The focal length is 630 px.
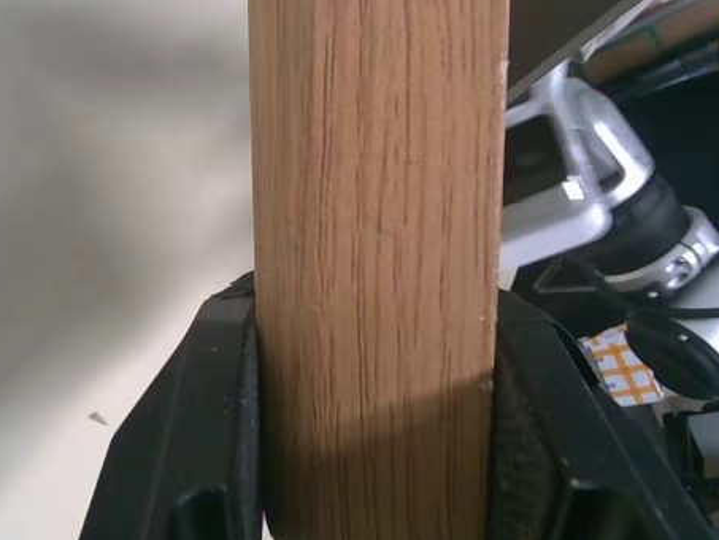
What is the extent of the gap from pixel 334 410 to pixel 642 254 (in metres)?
0.30

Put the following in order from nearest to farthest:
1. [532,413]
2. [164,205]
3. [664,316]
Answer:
[532,413]
[164,205]
[664,316]

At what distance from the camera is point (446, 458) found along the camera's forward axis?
0.251ft

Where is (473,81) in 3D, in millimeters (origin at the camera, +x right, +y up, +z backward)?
(13, 22, -74)

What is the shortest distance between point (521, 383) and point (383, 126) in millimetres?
33

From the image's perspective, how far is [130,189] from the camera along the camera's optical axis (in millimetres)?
212

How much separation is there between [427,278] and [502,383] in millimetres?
15

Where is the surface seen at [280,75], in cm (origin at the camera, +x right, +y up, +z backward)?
(-1.0, 2.3, -7.4)

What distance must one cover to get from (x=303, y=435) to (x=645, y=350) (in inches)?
13.18

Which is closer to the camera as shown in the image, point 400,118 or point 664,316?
point 400,118

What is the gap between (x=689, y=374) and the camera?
350 millimetres

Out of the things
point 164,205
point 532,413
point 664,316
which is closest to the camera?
point 532,413

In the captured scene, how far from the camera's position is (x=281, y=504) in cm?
8.1

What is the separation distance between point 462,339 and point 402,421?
0.040 feet

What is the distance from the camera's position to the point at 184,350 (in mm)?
76

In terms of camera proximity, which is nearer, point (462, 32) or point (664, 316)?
point (462, 32)

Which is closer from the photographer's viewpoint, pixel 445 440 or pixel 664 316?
pixel 445 440

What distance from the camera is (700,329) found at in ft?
1.12

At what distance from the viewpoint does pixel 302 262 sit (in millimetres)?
73

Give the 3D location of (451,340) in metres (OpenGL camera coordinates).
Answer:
(0.010, -0.008, -0.074)

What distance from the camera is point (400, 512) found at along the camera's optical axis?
0.258 ft

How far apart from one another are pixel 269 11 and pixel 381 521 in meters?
0.06

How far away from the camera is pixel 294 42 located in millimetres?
73
